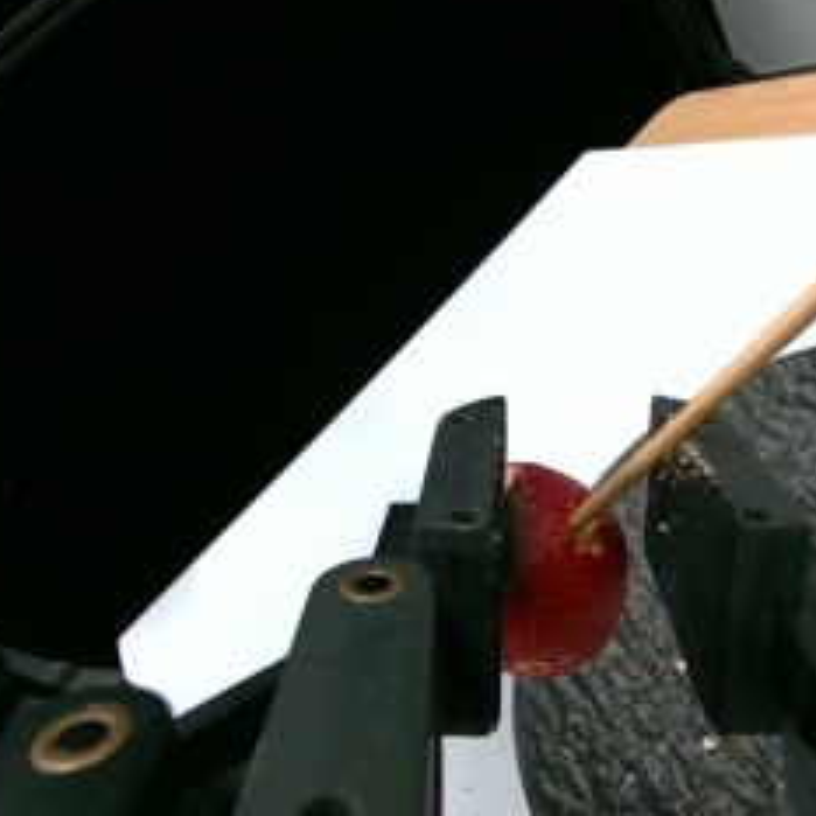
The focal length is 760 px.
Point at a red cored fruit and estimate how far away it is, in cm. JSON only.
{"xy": [569, 569], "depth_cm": 9.0}
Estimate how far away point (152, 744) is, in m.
0.054
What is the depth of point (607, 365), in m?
0.400
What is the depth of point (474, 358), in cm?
49.3
